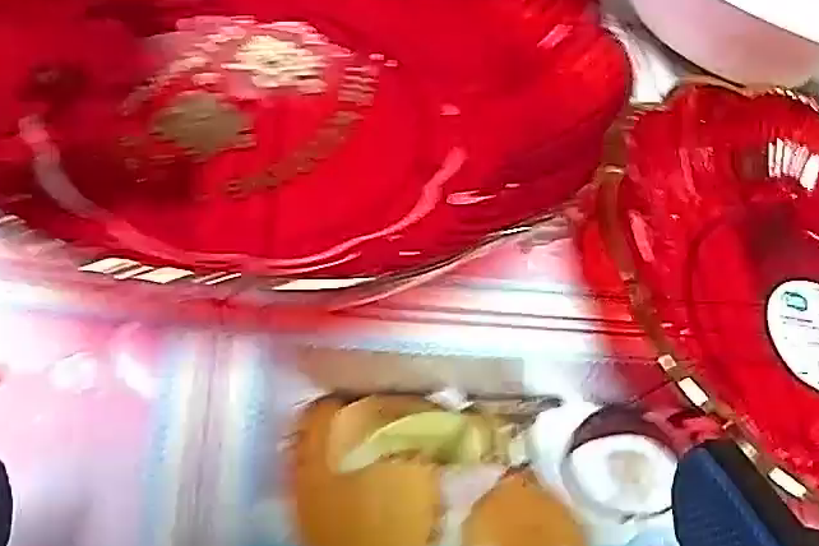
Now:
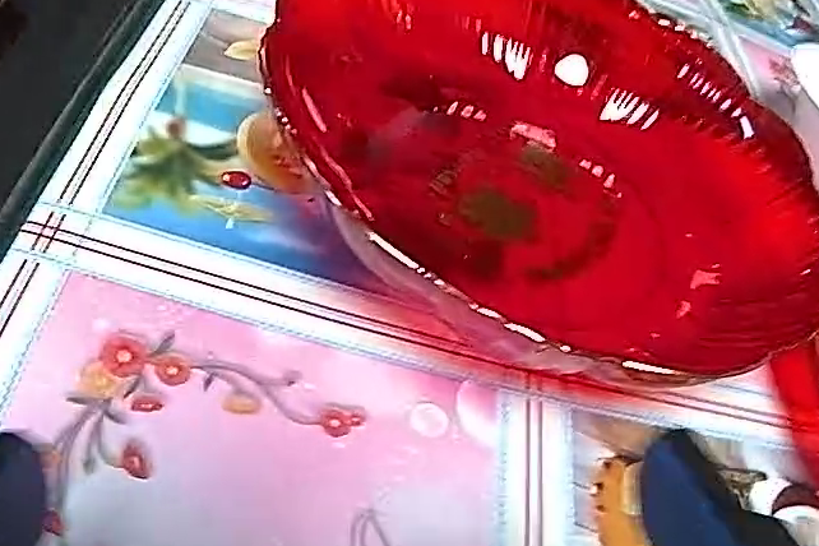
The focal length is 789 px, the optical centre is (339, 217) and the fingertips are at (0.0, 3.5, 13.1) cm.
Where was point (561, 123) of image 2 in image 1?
[300, 10]
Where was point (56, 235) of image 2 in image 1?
out of view
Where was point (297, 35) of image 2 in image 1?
out of view
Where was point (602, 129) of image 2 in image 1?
[350, 8]
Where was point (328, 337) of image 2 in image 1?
out of view
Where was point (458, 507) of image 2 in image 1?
[99, 471]
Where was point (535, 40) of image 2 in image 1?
out of view
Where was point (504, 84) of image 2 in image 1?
out of view
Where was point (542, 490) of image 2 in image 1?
[216, 446]
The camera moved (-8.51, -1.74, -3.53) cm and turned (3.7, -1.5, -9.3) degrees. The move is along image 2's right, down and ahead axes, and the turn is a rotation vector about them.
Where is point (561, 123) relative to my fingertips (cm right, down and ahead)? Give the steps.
Same point in image 1: (300, 10)
Lens distortion: small
Corrected for the turn = (300, 10) rotated by (-3.7, 1.5, 9.3) degrees = (350, 62)
Shift in x = 350 - 561 = -211 px
Pixels from centre = 350 - 339 = 11 px
Depth = (focal length · move right - pixels from centre · move ahead) / shift = (789 · (-8.51) - 11 · (-3.53)) / (-211) = (-6714.39 - (-38.83)) / (-211) = -6675.56 / (-211) = 31.6 cm
Right of the camera ≈ 9.2 cm
Down from the camera ≈ -3.9 cm
From the fingertips = (right, down, depth) - fingertips = (9.2, -3.9, 31.6) - (0.0, 3.5, 13.1) = (9.2, -7.4, 18.5) cm
Is that point where the fingertips would close? no
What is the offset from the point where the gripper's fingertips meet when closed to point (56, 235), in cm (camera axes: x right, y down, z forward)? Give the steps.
Same point in image 1: out of view, so can't triangulate
Depth by eye ≈ 21.5 cm
Right of the camera ≈ -8.1 cm
Down from the camera ≈ 0.5 cm
From the fingertips = (right, down, depth) - fingertips = (-8.1, 0.5, 21.5) - (0.0, 3.5, 13.1) = (-8.1, -3.0, 8.4) cm
Is that point where the fingertips would close? no
